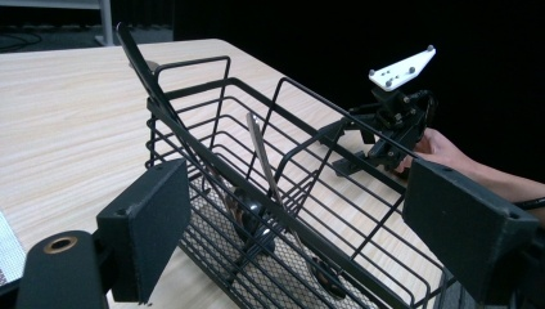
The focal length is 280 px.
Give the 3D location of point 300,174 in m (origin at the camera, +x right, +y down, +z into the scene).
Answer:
(0.035, 0.025, 0.356)

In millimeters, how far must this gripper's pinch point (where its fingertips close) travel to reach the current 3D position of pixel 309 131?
93

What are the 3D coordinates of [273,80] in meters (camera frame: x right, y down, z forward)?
(0.001, -0.150, 0.563)

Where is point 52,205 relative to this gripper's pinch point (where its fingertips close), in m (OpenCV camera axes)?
(-0.198, 0.036, 0.123)

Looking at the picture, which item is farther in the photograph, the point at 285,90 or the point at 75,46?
the point at 75,46

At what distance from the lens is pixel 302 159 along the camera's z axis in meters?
0.38

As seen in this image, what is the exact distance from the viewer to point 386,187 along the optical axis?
0.38 meters

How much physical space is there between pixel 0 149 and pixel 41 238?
0.393 ft

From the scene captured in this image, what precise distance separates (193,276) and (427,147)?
0.33 meters

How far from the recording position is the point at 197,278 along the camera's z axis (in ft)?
0.73

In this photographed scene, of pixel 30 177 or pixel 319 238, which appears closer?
pixel 319 238

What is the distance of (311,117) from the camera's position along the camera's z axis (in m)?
0.48

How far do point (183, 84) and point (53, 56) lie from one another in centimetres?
19.3

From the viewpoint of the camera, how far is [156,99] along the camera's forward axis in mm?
165

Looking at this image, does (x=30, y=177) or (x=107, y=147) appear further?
(x=107, y=147)

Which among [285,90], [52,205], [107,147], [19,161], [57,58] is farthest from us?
[285,90]

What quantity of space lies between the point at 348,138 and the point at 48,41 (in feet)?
7.16

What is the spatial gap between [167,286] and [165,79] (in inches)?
13.54

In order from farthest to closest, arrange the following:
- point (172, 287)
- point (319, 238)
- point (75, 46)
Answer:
point (75, 46), point (172, 287), point (319, 238)

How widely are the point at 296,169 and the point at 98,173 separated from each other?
0.22 meters

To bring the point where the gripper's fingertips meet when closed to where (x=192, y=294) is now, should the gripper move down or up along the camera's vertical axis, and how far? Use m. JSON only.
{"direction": "down", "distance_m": 0.099}

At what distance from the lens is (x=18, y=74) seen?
365 mm

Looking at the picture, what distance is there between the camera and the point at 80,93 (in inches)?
14.46

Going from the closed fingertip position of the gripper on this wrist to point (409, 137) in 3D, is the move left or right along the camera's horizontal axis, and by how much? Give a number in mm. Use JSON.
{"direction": "right", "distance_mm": 154}

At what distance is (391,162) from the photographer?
1.069 feet

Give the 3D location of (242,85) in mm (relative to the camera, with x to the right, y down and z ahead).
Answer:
(-24, -55, 222)

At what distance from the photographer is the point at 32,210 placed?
0.752 feet
